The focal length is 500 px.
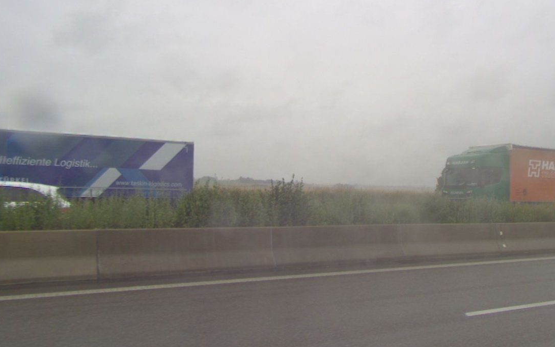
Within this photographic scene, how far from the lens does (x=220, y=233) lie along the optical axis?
10136 mm

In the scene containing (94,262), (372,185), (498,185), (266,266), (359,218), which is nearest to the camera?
(94,262)

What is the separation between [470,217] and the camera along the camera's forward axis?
14.0 m

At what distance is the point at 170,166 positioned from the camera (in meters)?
25.3

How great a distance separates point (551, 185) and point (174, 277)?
78.6ft

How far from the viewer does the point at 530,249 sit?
14.3m

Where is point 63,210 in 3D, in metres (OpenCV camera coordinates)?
(-3.97, 0.66, 9.40)

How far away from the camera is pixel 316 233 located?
11.2 m

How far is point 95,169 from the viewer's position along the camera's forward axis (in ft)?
77.6

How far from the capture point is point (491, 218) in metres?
14.5

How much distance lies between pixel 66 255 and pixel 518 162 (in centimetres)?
2304

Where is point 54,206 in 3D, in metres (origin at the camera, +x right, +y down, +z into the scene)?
(-4.09, 0.58, 9.28)

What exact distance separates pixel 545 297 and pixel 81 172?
20774 mm

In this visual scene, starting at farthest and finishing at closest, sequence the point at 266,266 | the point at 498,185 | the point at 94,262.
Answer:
the point at 498,185 > the point at 266,266 > the point at 94,262

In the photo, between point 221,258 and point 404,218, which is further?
point 404,218

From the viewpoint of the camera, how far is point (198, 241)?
9937 millimetres

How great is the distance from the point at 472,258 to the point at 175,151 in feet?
56.3

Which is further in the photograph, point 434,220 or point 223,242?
point 434,220

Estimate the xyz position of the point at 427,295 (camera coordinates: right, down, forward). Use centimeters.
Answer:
(220, 171, 722)

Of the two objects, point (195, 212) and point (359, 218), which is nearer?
point (195, 212)

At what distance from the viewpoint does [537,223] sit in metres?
14.9

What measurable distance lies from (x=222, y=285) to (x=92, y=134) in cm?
1588

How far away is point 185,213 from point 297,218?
2.61 metres
